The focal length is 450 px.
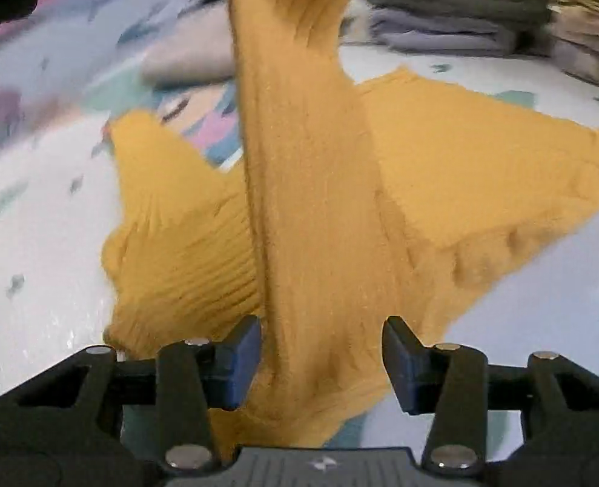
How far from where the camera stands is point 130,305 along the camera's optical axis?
29.3cm

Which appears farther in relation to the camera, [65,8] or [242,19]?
[65,8]

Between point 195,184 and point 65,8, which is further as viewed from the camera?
point 65,8

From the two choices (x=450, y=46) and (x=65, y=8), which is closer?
(x=450, y=46)

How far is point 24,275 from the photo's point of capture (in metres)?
0.384

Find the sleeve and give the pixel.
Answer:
(311, 151)

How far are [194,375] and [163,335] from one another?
198 millimetres

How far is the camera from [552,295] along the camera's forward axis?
0.242 metres

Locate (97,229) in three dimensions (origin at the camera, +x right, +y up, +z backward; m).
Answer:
(-0.198, 0.011, -0.407)

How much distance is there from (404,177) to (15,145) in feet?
2.266

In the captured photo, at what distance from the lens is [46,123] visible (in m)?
0.696

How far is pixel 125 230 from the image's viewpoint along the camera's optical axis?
36.0cm

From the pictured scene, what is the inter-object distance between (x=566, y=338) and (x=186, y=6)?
1.187m

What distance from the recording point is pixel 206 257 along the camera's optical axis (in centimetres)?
31.7

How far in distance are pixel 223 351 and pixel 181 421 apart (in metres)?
0.038

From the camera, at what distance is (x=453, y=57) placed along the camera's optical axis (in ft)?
1.632

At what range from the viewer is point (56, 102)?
0.775m

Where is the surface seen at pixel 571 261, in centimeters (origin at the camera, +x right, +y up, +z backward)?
(17.8, -1.4, -25.5)
